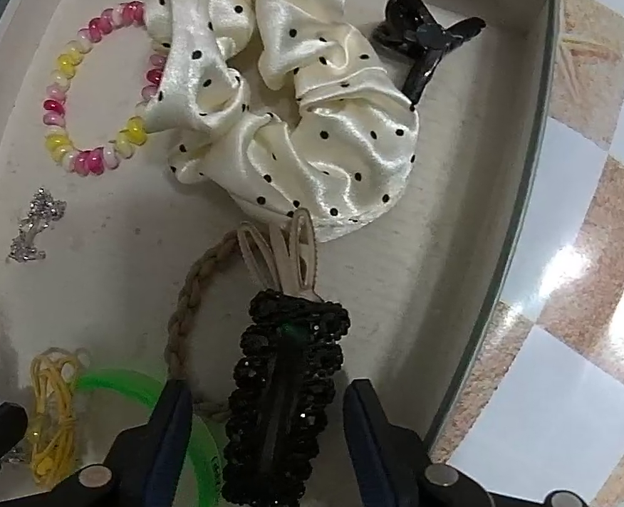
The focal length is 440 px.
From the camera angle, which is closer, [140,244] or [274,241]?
[274,241]

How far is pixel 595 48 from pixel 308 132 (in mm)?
121

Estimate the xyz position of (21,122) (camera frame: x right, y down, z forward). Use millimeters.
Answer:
(-130, -63, 162)

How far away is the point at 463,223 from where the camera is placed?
131 millimetres

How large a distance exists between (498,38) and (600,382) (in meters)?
0.122

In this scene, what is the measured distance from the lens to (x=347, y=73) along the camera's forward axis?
11.6 centimetres

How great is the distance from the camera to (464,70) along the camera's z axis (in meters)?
0.132

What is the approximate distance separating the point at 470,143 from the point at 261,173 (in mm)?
68

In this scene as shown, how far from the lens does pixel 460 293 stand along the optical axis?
0.125m

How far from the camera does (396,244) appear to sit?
0.439 ft

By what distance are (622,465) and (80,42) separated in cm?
27.5

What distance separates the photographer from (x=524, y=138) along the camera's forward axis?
106mm

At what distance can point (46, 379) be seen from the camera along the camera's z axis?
12.8cm

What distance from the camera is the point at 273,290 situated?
13.4cm

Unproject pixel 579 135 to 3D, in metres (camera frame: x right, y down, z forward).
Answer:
(0.095, -0.042, 0.130)

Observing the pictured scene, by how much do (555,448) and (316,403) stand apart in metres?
0.089

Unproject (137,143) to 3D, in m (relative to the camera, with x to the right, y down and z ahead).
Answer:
(-0.062, -0.041, 0.147)

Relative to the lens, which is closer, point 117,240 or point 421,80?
point 421,80

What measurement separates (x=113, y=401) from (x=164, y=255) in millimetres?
60

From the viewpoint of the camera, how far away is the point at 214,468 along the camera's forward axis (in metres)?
0.132
